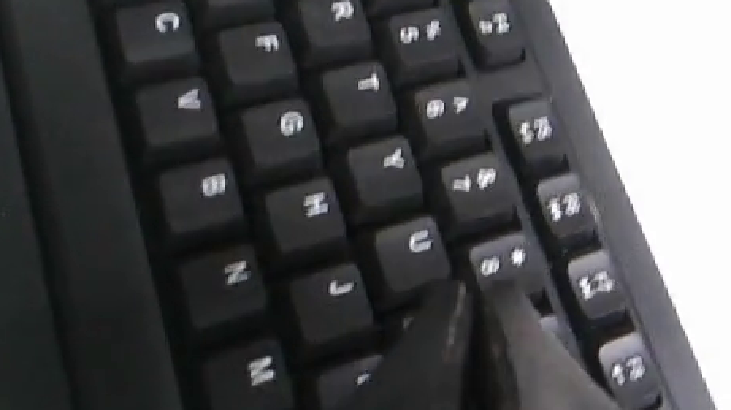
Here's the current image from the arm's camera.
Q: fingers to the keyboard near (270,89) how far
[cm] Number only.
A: 8.5
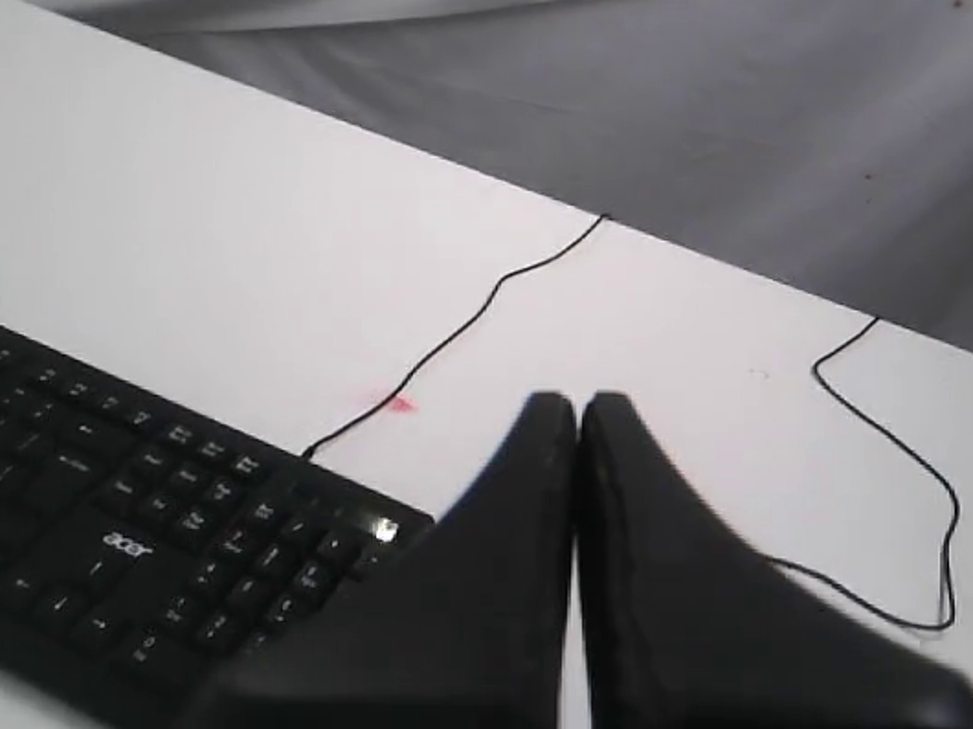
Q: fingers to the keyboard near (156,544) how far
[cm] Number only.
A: 34.8
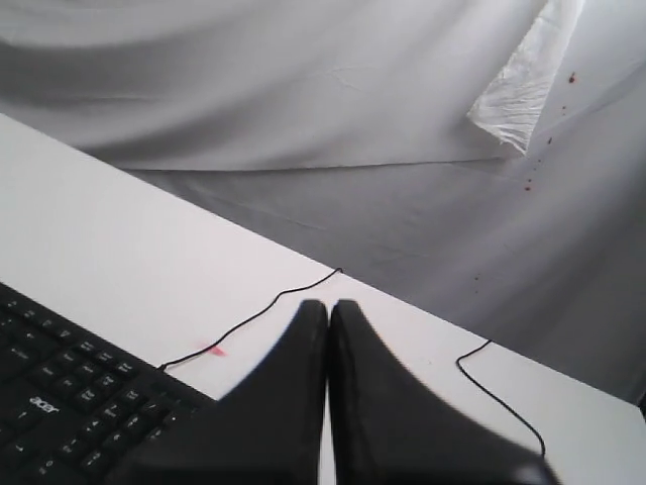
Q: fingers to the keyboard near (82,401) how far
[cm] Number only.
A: 30.8
